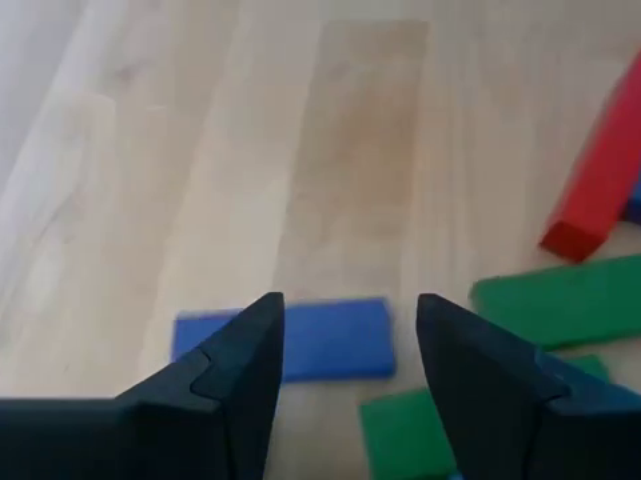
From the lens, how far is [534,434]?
61 mm

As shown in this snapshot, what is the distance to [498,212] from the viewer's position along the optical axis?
0.531 ft

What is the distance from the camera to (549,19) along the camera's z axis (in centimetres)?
19.1

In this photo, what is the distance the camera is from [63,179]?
7.83 inches

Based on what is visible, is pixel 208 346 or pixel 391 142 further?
pixel 391 142

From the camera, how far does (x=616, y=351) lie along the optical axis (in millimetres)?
139

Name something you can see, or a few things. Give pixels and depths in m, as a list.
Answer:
- blue bar (329,342): 0.141 m

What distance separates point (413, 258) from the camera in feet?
0.526

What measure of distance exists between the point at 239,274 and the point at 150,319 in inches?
1.55

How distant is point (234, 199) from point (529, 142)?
120 millimetres

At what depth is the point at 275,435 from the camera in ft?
0.475

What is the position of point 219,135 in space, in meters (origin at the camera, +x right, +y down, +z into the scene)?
(-0.046, -0.047, 0.194)

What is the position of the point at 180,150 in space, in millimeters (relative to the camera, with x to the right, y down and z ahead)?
(-63, -41, 194)

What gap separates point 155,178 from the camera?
19.1cm

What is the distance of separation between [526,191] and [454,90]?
5.4 centimetres

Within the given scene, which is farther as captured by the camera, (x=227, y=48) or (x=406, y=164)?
(x=227, y=48)

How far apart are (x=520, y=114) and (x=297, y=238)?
0.103m

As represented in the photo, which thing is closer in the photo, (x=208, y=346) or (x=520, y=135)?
(x=208, y=346)
